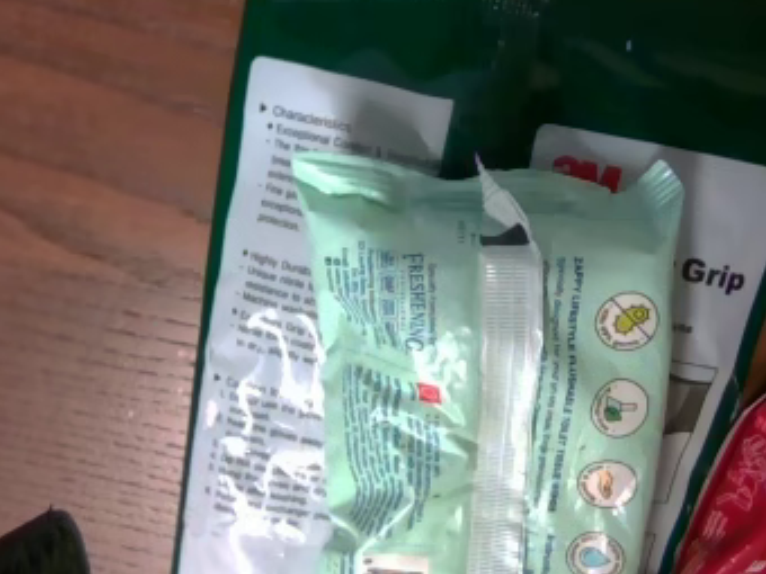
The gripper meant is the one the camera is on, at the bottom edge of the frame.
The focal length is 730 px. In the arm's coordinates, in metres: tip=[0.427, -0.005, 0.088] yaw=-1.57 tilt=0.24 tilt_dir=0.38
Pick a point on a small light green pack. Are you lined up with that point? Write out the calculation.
Small light green pack: pixel (494, 275)
Where the gripper would land: (466, 406)
Gap right in the image ≈ 0.005 m
Gap up in the image ≈ 0.028 m
Image right, in the arm's axes = (cos(yaw), sin(yaw)) = (cos(-1.57), sin(-1.57)) = (0.001, -1.000)
Image up, in the arm's axes = (-sin(yaw), cos(yaw)) = (1.000, 0.001)
Move = gap right × image right + gap up × image up = 0.005 × (0.001, -1.000) + 0.028 × (1.000, 0.001) = (0.028, -0.005) m
Target = tip + move = (0.427, -0.005) + (0.028, -0.005) = (0.455, -0.010) m
Length of the move = √(0.028² + (-0.005)²) = 0.028 m
Lined up (within 0.02 m)? 0.028 ≥ 0.02, so no
